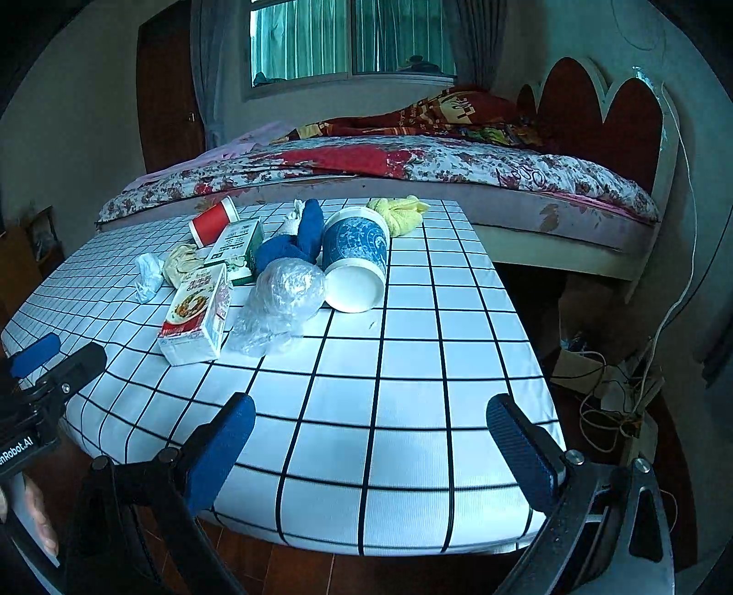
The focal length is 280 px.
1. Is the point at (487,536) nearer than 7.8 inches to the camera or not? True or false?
true
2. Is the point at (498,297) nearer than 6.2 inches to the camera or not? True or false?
false
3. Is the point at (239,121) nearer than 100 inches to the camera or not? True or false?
true
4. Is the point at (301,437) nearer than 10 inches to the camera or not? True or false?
true
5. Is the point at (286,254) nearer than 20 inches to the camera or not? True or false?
true
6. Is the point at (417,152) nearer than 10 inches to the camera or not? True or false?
false
